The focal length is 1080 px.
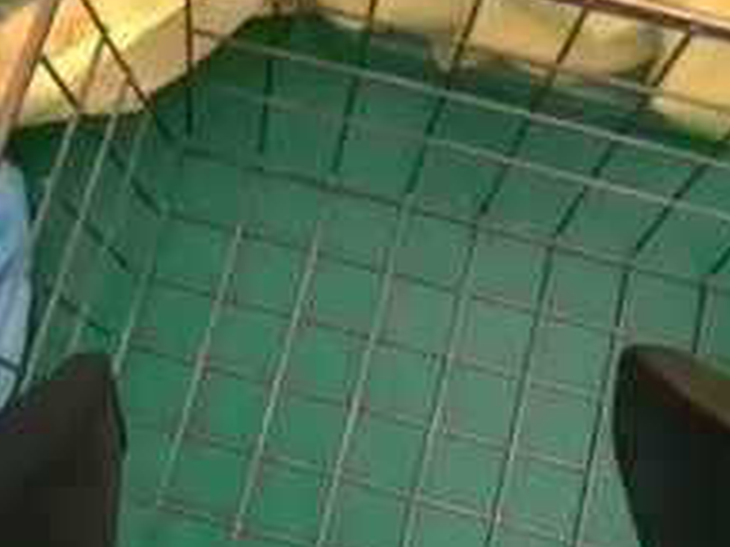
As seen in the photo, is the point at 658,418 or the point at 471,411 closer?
the point at 658,418

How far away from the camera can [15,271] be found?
365 mm

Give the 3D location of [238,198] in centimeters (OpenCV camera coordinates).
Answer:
(-4.8, -2.8, 40.2)

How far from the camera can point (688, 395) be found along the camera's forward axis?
9.6 centimetres

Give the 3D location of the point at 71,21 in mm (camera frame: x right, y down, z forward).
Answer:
(-108, -92, 383)

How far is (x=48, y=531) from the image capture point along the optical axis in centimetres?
8.0

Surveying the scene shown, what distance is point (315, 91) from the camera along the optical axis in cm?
41.3

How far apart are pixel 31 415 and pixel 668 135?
1.210ft

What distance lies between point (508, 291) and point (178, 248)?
0.12 m

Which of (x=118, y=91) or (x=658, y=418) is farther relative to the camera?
(x=118, y=91)

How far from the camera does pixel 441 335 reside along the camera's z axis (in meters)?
0.40

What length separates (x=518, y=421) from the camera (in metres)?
0.39

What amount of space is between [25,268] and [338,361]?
116 millimetres

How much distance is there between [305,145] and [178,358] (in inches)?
3.68

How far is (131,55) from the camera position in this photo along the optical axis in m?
0.35

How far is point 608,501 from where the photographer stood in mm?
387

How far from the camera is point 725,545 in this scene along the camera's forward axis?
0.09 meters

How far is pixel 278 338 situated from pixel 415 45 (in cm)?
12.4

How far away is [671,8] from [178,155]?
18.7 cm

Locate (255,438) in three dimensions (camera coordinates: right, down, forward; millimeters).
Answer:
(-40, 58, 382)
